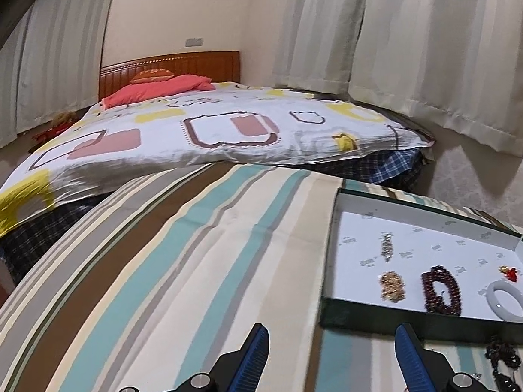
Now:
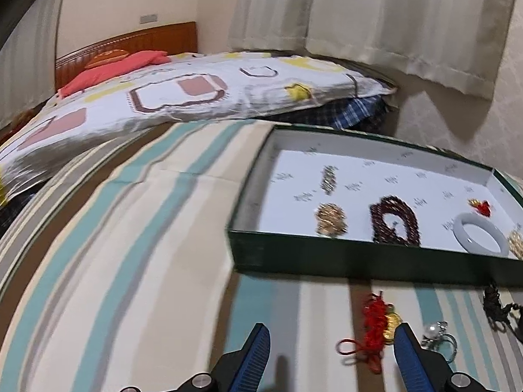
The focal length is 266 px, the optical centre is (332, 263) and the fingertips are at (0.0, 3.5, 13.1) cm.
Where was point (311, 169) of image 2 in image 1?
[371, 234]
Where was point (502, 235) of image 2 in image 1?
out of view
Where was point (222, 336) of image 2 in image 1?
[312, 384]
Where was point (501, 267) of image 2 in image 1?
[522, 329]
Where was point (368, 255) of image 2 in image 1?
[424, 322]
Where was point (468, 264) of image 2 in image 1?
[498, 329]
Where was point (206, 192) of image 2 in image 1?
[281, 249]
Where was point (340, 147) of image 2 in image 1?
[393, 213]
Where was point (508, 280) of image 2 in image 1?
out of view
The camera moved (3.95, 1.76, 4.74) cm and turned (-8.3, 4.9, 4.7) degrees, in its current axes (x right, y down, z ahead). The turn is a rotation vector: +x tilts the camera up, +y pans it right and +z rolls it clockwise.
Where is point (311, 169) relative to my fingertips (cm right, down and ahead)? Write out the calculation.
Same point in image 1: (371, 234)
Lens distortion: small
With the camera's turn undone = (371, 234) rotated by (8.3, -4.9, -4.7) degrees = (345, 192)
Parallax in x = 345 - 311 = 34 px
Pixels from centre = 345 - 332 = 13 px
Depth = (focal length · move right - pixels from centre · move ahead) / parallax = (266 · 3.95 - 13 · 4.74) / 34 = (1050.7 - 61.62) / 34 = 989.08 / 34 = 29.1 cm
Right of the camera ≈ -2.4 cm
Down from the camera ≈ -10.8 cm
Offset = (right, down, depth) - fingertips = (-2.4, -10.8, 29.1) - (0.0, 3.5, 13.1) = (-2.4, -14.3, 16.0) cm
Is that point where the fingertips would close? no
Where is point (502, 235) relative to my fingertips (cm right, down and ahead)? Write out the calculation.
Same point in image 1: out of view, so can't triangulate
Depth ≈ 25.0 cm
Right of the camera ≈ 18.8 cm
Down from the camera ≈ -3.2 cm
Offset = (right, down, depth) - fingertips = (18.8, -3.2, 25.0) - (0.0, 3.5, 13.1) = (18.8, -6.7, 11.9) cm
Is that point where the fingertips would close? no
